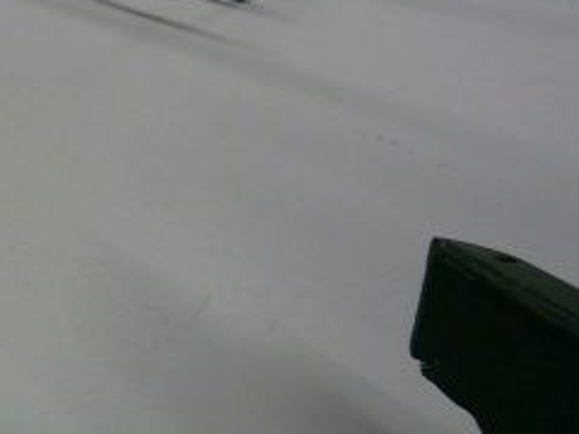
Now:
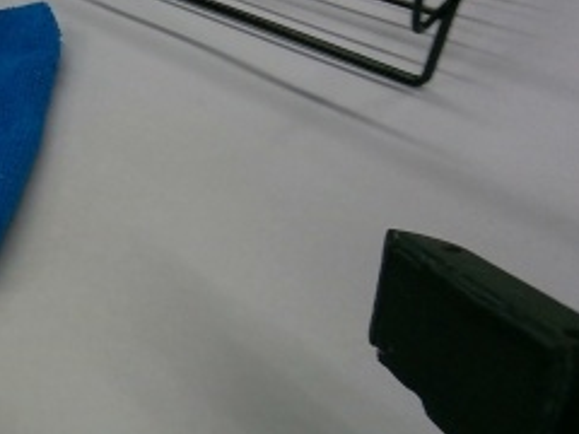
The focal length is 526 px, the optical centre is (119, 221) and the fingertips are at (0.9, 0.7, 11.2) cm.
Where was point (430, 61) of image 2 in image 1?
out of view
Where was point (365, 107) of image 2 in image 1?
[196, 21]
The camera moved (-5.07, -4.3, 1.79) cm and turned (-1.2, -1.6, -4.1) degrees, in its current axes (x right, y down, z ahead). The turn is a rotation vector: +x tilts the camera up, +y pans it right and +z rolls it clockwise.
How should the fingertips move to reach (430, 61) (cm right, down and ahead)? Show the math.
Same point in image 1: out of view, so can't triangulate
Depth ≈ 19.1 cm
Right of the camera = (x - centre x) × depth / focal length = (430 - 119) × 19.1 / 526 = 11.3 cm
Down from the camera = (y - centre y) × depth / focal length = (61 - 221) × 19.1 / 526 = -5.8 cm
Offset = (right, down, depth) - fingertips = (11.3, -5.8, 19.1) - (0.9, 0.7, 11.2) = (10.4, -6.5, 7.9) cm
Between the fingers? no
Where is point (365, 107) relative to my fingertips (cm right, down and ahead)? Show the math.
Same point in image 1: (196, 21)
Lens distortion: small
Without the rotation = (196, 21) rotated by (1.2, 1.6, 4.1) degrees = (226, 14)
Parallax in x = 226 - 365 = -139 px
Pixels from centre = 226 - 119 = 107 px
Depth = (focal length × move right - pixels from centre × move ahead) / parallax = (526 × (-5.07) - 107 × 1.79) / (-139) = (-2666.82 - 191.53) / (-139) = -2858.35 / (-139) = 20.6 cm
Right of the camera = (x - centre x) × depth / focal length = (365 - 119) × 20.6 / 526 = 9.6 cm
Down from the camera = (y - centre y) × depth / focal length = (107 - 221) × 20.6 / 526 = -4.5 cm
Offset = (right, down, depth) - fingertips = (9.6, -4.5, 20.6) - (0.9, 0.7, 11.2) = (8.7, -5.2, 9.4) cm
Between the fingers? no
